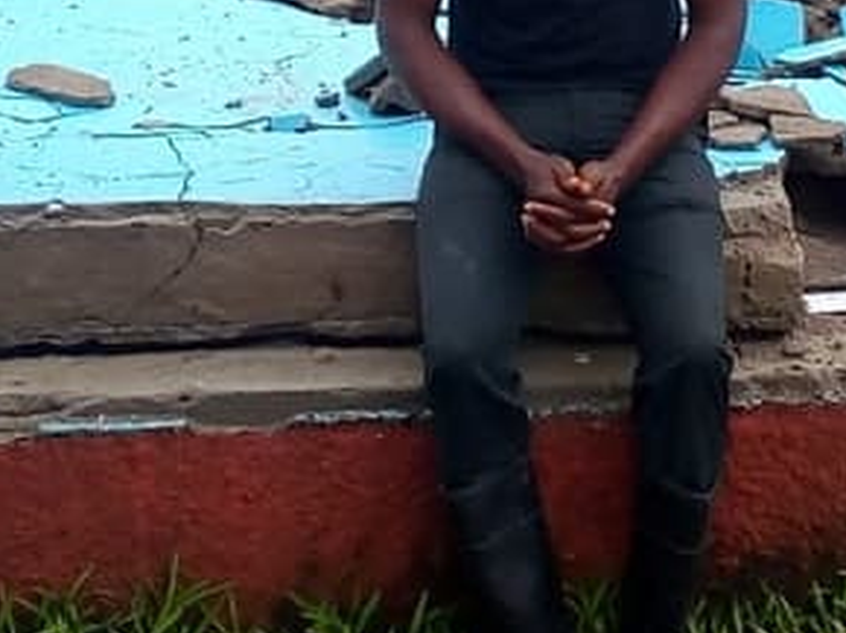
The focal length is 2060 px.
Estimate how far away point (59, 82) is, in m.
3.719
